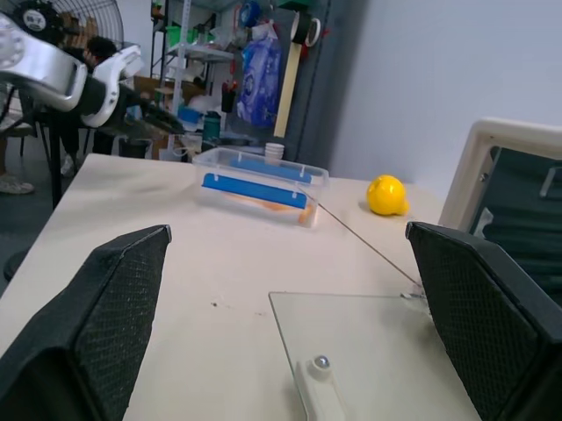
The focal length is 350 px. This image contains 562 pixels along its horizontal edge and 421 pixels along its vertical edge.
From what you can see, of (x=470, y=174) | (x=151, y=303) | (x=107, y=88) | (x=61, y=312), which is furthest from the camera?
(x=107, y=88)

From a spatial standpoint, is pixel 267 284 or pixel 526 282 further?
pixel 267 284

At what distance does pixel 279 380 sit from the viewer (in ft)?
0.72

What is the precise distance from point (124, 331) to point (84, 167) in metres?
0.59

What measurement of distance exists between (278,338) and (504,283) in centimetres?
21.8

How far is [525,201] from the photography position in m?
0.27

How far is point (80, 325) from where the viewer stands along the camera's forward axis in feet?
0.18

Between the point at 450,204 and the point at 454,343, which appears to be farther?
the point at 450,204

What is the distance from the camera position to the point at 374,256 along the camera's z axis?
1.436 ft

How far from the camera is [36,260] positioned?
30.5cm

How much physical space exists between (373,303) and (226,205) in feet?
0.91

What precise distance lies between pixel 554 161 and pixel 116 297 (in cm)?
31.2

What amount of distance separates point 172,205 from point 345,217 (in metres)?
0.27

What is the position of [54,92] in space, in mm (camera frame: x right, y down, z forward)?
(-229, -121, 355)

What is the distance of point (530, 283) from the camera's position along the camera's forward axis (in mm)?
64

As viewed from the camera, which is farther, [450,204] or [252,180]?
[252,180]

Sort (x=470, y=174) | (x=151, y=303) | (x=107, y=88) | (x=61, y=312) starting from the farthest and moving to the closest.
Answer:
(x=107, y=88) > (x=470, y=174) > (x=151, y=303) > (x=61, y=312)

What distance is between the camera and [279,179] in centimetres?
46.8

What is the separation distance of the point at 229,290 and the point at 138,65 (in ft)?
1.04

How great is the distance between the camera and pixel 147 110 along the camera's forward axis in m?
0.45

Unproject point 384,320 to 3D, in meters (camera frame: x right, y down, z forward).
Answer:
(0.095, 0.097, 0.301)

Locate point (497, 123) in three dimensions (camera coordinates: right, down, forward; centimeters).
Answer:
(15.8, -6.1, 24.4)

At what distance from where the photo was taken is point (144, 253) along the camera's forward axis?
0.08m
